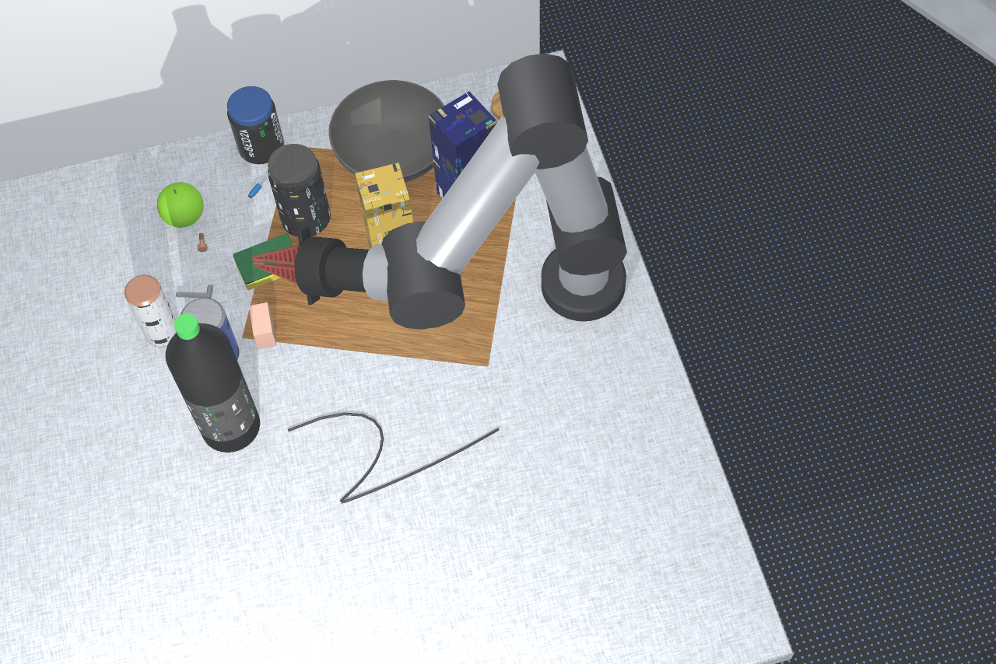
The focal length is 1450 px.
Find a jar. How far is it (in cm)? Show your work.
Location: (299, 189)
Endpoints: (274, 197), (323, 183)
Size in pixels = √((323 - 274)² + (197 - 183)²) = 51 px
True size ≈ 7.8 cm
Depth = focal length · true size / size in pixels = 1450 · 7.8 / 51 = 221.8 cm
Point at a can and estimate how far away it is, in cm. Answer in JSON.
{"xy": [151, 309], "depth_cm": 211.9}
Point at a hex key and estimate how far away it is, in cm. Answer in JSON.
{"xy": [197, 294], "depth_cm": 225.3}
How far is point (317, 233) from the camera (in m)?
2.300
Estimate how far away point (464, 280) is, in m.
2.262
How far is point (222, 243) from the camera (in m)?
2.306
